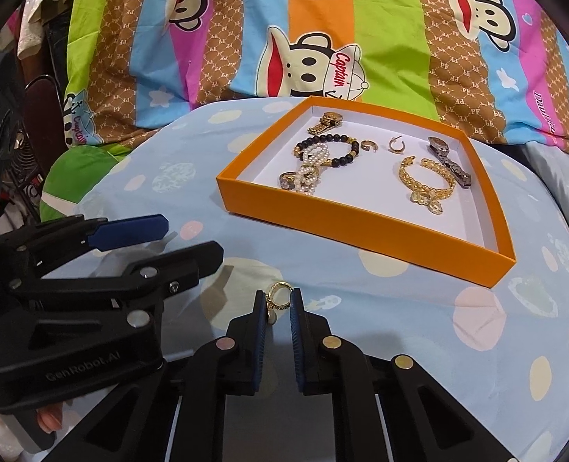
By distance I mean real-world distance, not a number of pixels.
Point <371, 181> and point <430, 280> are 98 mm apart.
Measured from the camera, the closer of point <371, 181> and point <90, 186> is point <371, 181>.
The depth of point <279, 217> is 154 mm.
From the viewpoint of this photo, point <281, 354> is 106 mm away.
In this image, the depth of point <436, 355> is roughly 93 mm.
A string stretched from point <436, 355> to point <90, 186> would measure 578 mm.
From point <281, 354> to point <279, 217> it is 85 mm.
